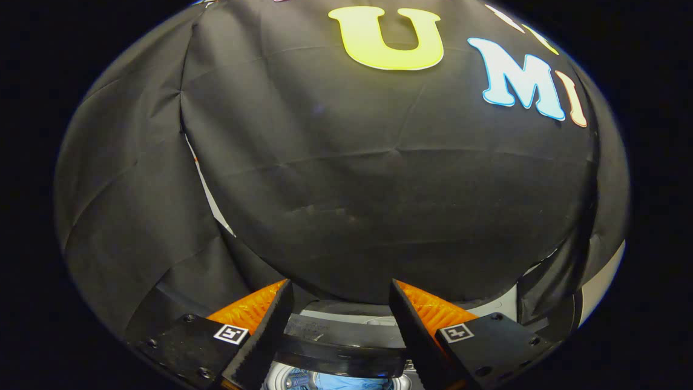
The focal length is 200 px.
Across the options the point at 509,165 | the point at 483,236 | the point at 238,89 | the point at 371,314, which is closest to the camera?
the point at 238,89

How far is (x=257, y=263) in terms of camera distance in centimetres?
68.1

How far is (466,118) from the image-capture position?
0.453 metres

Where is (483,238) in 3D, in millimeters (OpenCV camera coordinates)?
(545, 187, 629)

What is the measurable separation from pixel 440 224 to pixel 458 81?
1.760ft

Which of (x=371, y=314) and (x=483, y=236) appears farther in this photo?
(x=371, y=314)

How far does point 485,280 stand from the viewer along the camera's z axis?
29.80 inches

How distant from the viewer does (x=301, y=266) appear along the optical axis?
759 mm

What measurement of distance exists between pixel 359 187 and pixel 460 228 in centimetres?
40.8

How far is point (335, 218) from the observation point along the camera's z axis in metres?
0.644

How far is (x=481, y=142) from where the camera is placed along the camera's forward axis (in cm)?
47.4

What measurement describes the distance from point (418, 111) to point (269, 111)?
0.399 metres

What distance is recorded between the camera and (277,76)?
417 millimetres

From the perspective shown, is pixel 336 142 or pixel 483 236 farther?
pixel 483 236

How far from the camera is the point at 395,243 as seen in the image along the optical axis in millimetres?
684

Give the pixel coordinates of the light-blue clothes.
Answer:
(353, 387)

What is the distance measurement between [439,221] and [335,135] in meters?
0.463

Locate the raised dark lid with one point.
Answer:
(339, 353)

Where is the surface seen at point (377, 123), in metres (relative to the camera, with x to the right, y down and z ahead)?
(0.084, -0.220, 0.496)
